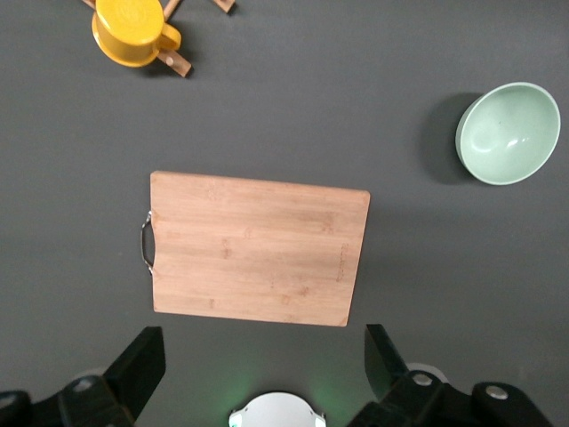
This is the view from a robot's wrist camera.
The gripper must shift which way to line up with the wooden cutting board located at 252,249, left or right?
left
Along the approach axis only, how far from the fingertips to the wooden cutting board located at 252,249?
38.6 cm
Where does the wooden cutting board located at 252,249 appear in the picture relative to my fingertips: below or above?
above
